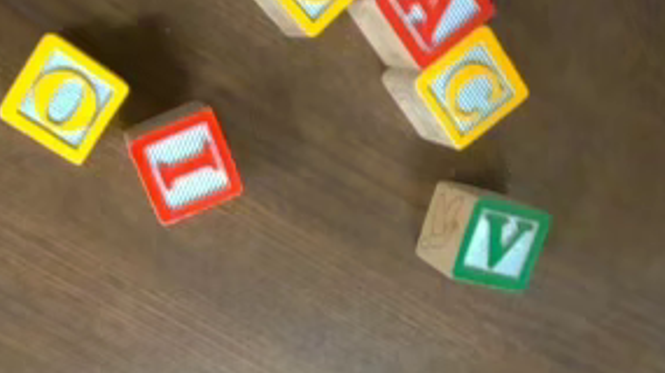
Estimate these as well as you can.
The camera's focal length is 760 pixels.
the spot at pixel x=516, y=66 depth value: 303 millimeters
the spot at pixel x=136, y=120 range from camera: 263 millimeters
the spot at pixel x=663, y=148 depth value: 329 millimeters
farther target (the spot at pixel x=628, y=220, the spot at pixel x=271, y=50): The spot at pixel x=628, y=220
range to the spot at pixel x=365, y=15: 268 millimeters
line length the spot at pixel x=136, y=120 to the spot at pixel x=516, y=66: 141 millimeters
